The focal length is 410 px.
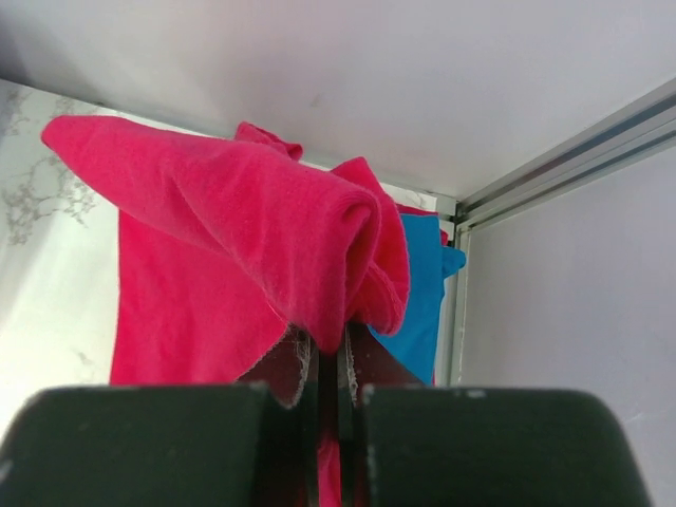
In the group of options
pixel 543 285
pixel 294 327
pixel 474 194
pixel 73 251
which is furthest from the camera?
pixel 474 194

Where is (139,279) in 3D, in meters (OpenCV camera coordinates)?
(-0.110, 0.014, 0.231)

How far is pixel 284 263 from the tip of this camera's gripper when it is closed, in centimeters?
4.0

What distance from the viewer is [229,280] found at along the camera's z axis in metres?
0.183

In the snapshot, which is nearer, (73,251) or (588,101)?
(588,101)

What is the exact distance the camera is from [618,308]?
292mm

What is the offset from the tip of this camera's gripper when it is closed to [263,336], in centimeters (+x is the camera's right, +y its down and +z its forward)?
(-2.8, 1.3, 2.2)

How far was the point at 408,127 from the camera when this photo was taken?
360mm

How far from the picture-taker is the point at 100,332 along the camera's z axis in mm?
334

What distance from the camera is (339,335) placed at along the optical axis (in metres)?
0.106

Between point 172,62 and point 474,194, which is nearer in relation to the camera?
point 172,62

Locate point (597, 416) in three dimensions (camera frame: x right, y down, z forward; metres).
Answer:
(0.021, 0.013, 0.033)

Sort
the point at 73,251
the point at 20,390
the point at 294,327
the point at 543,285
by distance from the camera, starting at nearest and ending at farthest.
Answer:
the point at 294,327 → the point at 20,390 → the point at 73,251 → the point at 543,285

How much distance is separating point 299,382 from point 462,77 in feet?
0.907

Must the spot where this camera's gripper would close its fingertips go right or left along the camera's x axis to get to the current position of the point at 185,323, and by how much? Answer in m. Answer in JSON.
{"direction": "left", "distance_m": 0.075}

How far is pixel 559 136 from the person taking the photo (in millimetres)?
341

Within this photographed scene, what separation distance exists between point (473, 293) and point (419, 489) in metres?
0.460

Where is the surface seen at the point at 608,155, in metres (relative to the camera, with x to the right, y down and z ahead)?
(0.210, -0.076, 0.315)

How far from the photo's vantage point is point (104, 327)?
1.099ft

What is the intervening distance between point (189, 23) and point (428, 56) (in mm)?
163

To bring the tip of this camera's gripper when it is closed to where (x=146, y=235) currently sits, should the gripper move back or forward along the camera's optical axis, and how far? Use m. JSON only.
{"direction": "forward", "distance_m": 0.073}

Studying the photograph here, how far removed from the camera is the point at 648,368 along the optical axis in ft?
0.865

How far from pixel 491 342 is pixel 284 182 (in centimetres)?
35.7

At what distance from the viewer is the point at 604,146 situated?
1.030 feet

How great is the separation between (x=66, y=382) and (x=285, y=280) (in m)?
0.299

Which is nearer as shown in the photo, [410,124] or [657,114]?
[657,114]

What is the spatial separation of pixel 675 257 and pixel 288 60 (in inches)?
11.52
